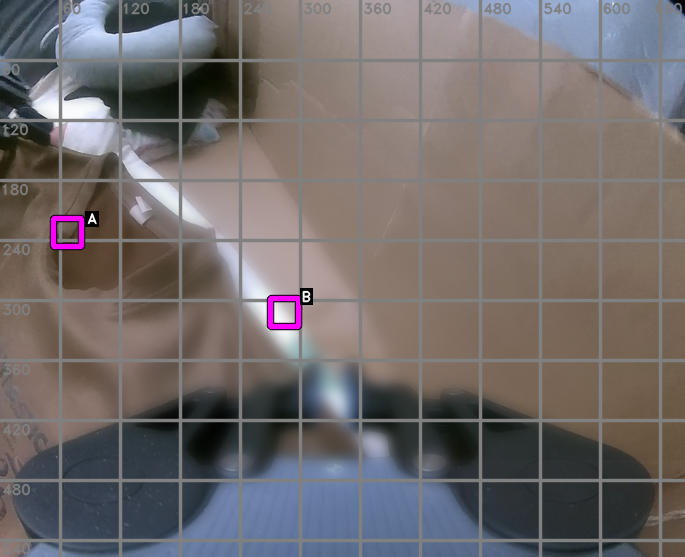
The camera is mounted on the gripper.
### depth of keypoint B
About 22.0 cm

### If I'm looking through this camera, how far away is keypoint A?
About 21.3 cm

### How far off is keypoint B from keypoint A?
About 21.8 cm

